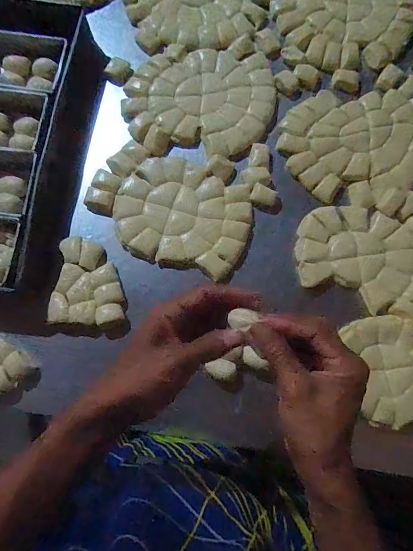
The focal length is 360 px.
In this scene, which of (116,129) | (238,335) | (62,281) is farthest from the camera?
(116,129)

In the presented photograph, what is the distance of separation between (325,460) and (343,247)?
1.096 ft

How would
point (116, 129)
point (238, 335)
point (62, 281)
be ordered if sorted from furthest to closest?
point (116, 129) → point (62, 281) → point (238, 335)

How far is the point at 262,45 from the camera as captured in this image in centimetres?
59.9

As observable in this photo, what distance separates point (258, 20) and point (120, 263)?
18.43 inches

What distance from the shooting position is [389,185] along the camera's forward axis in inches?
21.71

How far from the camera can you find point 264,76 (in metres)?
0.587

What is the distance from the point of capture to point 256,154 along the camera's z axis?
1.859 feet

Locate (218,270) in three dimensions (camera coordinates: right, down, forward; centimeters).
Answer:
(1.8, -0.7, 52.5)

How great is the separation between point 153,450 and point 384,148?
550 millimetres

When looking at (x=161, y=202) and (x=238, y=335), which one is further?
(x=161, y=202)

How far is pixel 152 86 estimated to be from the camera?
1.878 ft

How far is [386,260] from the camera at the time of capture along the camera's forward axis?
52.8 cm

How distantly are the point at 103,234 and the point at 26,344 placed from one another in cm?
18.7

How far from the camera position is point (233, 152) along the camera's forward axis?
0.568 metres

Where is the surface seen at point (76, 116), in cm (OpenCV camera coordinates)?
(-20.2, -24.7, 56.1)

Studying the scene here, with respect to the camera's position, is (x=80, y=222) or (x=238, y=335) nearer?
(x=238, y=335)

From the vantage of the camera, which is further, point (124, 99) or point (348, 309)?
point (124, 99)

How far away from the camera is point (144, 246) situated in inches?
21.03

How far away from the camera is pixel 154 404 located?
321mm

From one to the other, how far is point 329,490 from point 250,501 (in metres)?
0.126

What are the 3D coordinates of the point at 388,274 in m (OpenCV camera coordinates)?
(0.265, -0.002, 0.525)

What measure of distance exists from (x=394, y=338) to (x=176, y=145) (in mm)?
431
